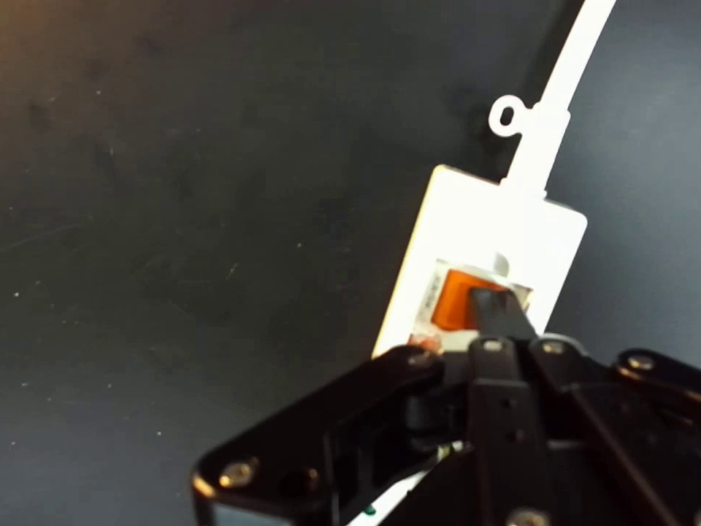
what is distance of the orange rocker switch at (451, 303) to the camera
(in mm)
Close to 171 millimetres.
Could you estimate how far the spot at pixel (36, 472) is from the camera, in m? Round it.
That's 0.25 metres.
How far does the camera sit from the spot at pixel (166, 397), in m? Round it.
About 0.23 metres.
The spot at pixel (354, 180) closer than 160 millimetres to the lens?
no
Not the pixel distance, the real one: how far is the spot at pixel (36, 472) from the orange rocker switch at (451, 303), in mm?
Somewhere around 205 millimetres.
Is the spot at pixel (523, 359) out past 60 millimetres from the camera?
yes
